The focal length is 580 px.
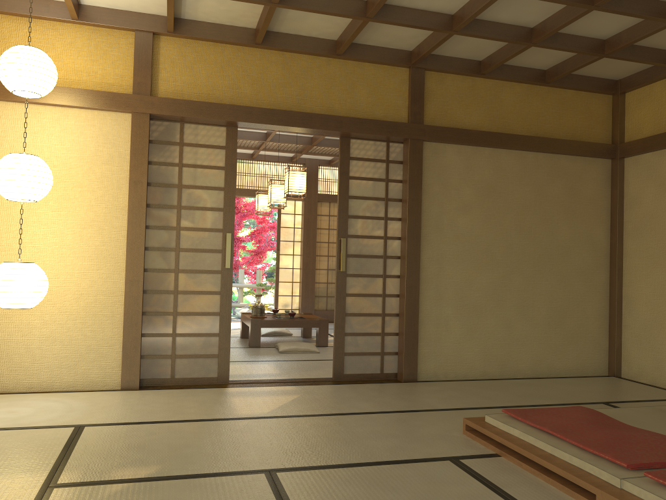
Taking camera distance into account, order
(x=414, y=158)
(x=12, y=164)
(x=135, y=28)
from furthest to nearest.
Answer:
(x=414, y=158), (x=135, y=28), (x=12, y=164)

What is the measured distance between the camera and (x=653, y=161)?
5.56 metres

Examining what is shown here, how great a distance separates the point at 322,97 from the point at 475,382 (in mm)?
2930

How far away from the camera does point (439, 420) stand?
3.93m

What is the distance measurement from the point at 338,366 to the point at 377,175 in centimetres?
180

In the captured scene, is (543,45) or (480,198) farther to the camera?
(480,198)

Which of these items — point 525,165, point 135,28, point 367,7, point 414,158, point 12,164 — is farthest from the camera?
point 525,165

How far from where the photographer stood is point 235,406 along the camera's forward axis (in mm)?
4141

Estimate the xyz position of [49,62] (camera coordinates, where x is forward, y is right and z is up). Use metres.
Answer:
(3.84, -1.89, 1.25)

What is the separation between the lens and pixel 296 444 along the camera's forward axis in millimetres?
3293

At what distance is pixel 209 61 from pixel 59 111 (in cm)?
127

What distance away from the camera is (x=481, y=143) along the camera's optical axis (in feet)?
18.0

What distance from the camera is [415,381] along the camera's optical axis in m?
5.28

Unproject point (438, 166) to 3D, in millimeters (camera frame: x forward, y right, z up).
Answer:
(5441, 991, 782)

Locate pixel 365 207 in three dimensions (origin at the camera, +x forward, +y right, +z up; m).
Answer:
(5.37, 0.31, 0.40)

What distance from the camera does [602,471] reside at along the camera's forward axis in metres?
2.60

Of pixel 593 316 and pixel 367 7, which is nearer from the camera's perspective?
pixel 367 7

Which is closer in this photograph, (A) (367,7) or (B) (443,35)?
(A) (367,7)

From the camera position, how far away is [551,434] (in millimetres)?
3151

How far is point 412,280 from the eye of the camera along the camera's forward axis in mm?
5291

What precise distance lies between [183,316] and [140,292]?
1.45 ft

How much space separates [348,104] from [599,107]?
8.92 ft

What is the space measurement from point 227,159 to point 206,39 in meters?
1.00
